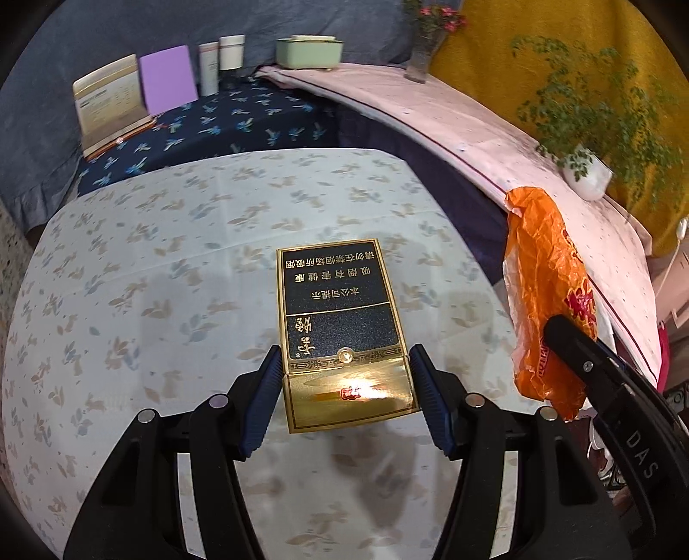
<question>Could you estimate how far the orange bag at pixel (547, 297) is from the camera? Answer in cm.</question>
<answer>About 11.4 cm</answer>
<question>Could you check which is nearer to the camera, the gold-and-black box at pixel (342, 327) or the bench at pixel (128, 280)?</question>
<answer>The gold-and-black box</answer>
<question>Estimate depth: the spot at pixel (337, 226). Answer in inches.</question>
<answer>About 11.5 in</answer>
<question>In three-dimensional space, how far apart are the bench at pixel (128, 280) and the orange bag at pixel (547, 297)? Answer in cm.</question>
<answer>About 35.3 cm</answer>
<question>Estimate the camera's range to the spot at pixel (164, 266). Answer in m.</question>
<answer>About 0.230 m</answer>
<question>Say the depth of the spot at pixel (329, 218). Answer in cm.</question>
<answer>About 29.8 cm</answer>
